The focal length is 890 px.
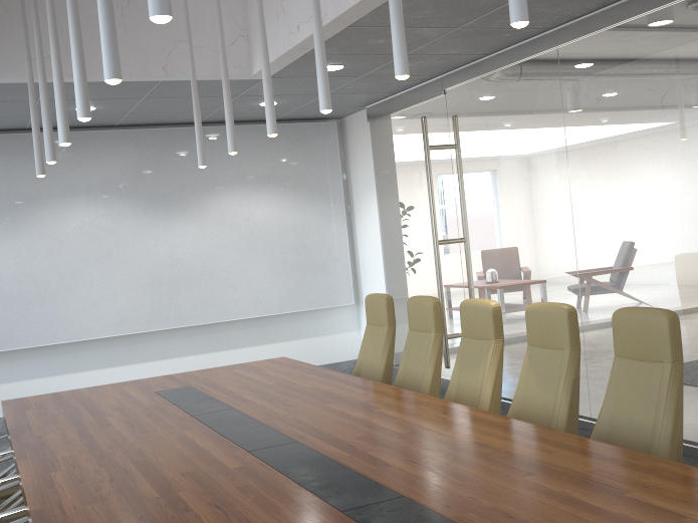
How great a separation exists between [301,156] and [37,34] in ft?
18.3

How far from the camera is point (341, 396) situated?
5.68 meters

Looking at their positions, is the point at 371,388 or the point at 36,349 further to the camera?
the point at 36,349

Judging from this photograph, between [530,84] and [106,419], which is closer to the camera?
[106,419]

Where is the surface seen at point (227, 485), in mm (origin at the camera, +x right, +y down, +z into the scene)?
(-518, 958, 3847)

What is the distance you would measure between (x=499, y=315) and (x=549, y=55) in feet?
9.99

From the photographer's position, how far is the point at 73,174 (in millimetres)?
10668

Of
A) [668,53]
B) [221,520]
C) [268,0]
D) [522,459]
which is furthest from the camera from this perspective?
[268,0]

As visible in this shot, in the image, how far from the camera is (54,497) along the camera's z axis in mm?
3966

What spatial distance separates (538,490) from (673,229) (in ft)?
12.5

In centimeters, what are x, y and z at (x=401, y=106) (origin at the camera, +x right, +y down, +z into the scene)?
(61, -180, 1036)

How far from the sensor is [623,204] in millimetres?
7011

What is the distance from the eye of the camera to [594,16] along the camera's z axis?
23.1 feet

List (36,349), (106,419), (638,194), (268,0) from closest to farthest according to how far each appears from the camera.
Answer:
(106,419), (638,194), (268,0), (36,349)

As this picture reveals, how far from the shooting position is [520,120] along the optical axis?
8.20 metres

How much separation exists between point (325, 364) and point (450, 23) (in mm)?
6133

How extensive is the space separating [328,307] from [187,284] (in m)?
2.00

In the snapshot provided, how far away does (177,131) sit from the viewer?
11.1 meters

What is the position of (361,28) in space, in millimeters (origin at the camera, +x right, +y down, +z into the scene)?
(95, -1816, 6933)

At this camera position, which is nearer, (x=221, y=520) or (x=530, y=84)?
(x=221, y=520)

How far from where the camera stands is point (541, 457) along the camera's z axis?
3.74m

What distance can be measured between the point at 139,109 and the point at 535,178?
14.8 feet

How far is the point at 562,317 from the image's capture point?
4963 millimetres
